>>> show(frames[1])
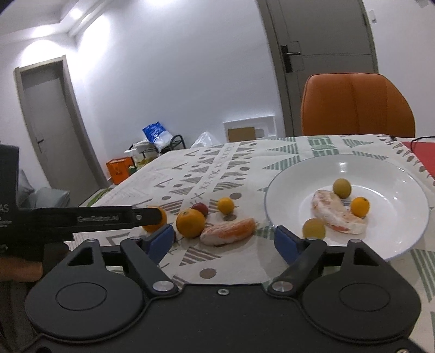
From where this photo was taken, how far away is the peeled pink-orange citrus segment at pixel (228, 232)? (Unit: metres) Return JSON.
{"answer_m": 0.23}
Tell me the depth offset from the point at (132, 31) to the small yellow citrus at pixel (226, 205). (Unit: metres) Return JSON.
{"answer_m": -1.28}
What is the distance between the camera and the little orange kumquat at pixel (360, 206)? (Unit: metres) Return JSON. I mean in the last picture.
{"answer_m": 0.19}
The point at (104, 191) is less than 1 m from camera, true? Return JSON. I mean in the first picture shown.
{"answer": false}
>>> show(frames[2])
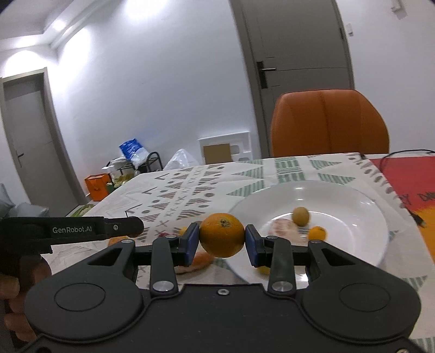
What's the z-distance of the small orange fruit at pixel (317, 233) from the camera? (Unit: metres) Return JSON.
{"answer_m": 0.21}
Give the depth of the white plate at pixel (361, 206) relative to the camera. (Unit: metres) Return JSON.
{"answer_m": 0.22}
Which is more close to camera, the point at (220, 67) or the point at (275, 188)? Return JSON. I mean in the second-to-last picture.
{"answer": "point at (275, 188)"}
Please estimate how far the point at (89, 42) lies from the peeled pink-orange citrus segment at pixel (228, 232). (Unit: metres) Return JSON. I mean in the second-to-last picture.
{"answer_m": 2.93}
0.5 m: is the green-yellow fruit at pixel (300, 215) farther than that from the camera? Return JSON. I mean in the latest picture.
{"answer": false}
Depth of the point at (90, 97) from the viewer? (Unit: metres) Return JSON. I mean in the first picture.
{"answer_m": 2.15}
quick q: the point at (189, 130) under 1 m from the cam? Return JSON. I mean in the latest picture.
{"answer": false}
